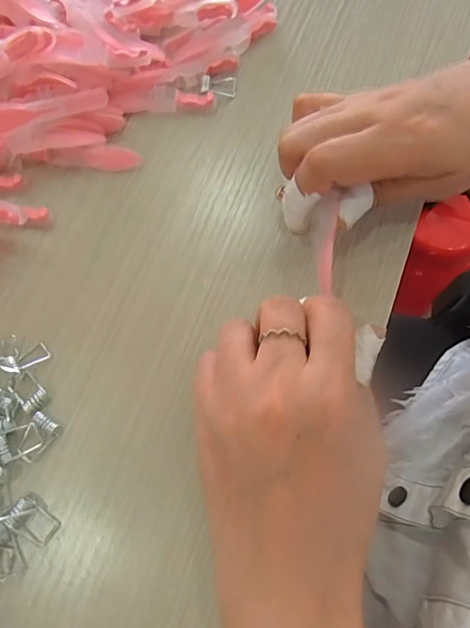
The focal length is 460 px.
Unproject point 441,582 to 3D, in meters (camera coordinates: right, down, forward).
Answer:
(0.099, 0.129, 0.227)

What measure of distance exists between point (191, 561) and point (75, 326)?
13.1 cm

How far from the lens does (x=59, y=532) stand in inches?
8.40

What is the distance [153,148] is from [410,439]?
266mm

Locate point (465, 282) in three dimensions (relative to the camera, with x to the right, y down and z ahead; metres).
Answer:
(0.199, -0.027, 0.412)

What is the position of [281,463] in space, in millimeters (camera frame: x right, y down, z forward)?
(17, 55, 171)

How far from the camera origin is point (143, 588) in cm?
20.6

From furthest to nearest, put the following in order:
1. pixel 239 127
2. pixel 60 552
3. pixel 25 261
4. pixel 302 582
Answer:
pixel 239 127 → pixel 25 261 → pixel 60 552 → pixel 302 582

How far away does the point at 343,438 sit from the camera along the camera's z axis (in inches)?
6.87

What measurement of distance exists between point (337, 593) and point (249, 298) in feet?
0.46

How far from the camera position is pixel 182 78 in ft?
0.96

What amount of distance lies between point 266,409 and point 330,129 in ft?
0.42

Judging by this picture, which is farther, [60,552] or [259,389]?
[60,552]

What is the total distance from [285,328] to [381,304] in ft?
0.29

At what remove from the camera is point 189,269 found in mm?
258

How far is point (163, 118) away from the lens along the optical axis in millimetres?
293

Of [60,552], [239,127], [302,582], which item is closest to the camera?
[302,582]

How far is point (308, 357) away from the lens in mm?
187

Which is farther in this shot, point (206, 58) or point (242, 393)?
point (206, 58)

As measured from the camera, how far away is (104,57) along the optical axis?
27.4 cm

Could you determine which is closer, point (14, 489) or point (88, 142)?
point (14, 489)

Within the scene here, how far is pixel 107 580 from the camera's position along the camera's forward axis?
205 millimetres

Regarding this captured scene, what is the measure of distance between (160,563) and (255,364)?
10.7 cm
